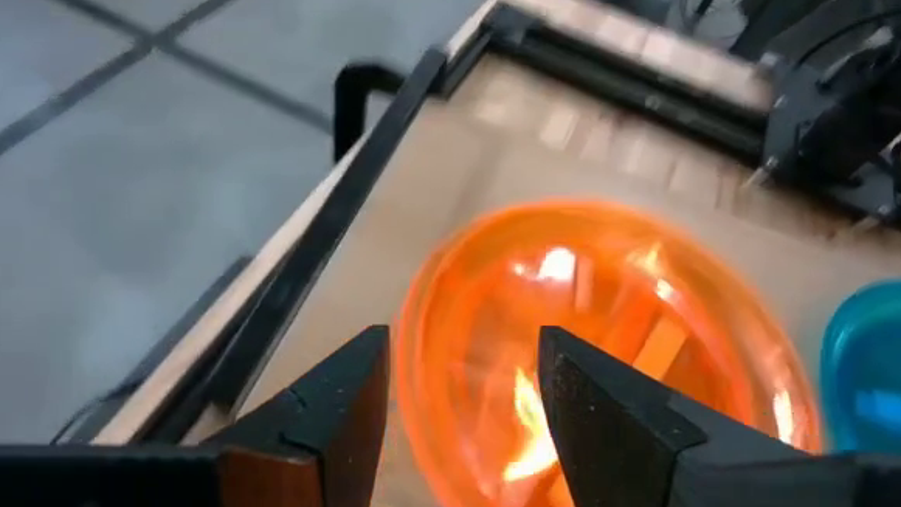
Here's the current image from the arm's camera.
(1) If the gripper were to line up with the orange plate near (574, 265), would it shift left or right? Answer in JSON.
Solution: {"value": "right"}
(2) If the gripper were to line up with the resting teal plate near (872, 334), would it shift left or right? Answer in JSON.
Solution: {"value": "right"}
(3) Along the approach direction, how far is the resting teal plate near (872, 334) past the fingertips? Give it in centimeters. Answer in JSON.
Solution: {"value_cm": 10.3}
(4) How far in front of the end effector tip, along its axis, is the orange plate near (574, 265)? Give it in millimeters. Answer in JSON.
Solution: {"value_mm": 117}
